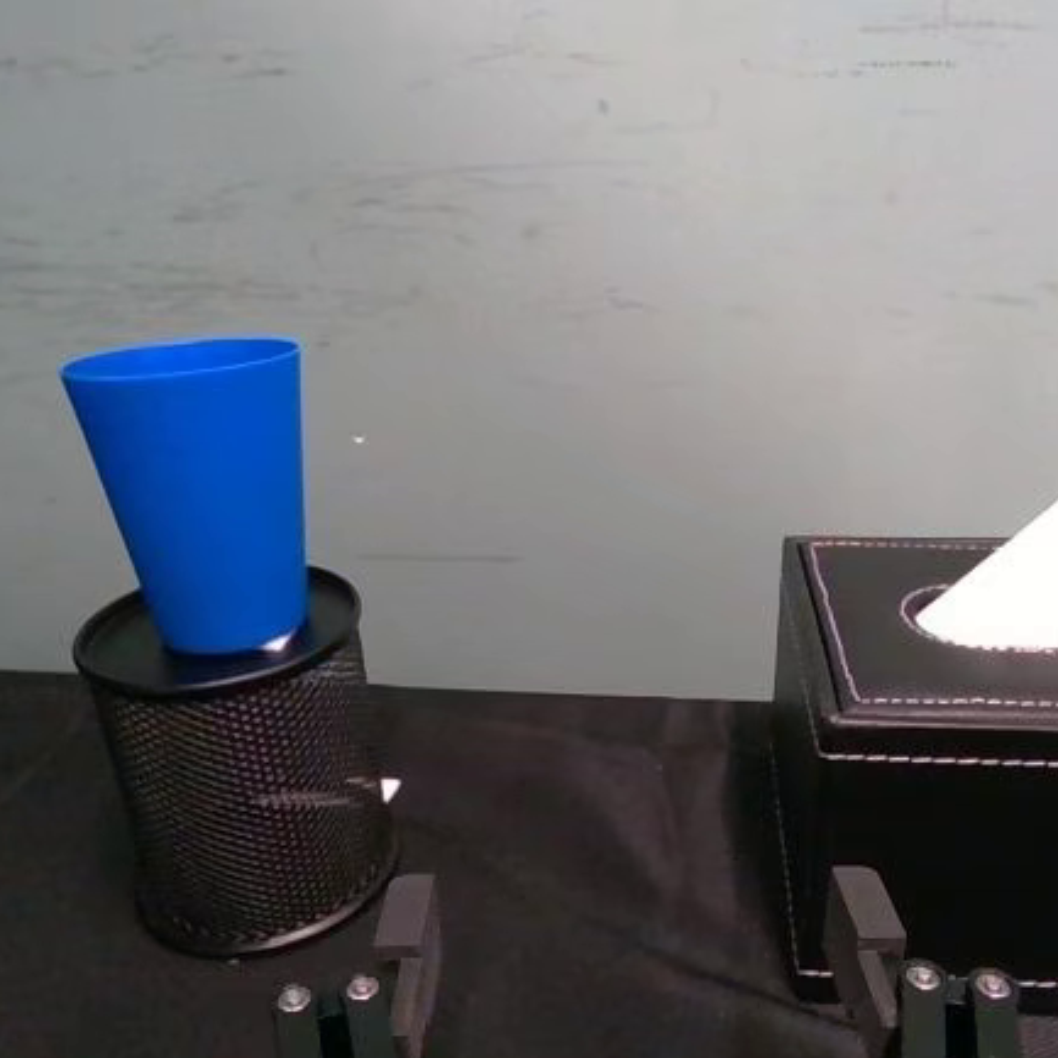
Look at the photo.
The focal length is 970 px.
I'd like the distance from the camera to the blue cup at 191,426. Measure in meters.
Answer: around 0.244 m
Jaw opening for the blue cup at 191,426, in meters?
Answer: around 0.051 m
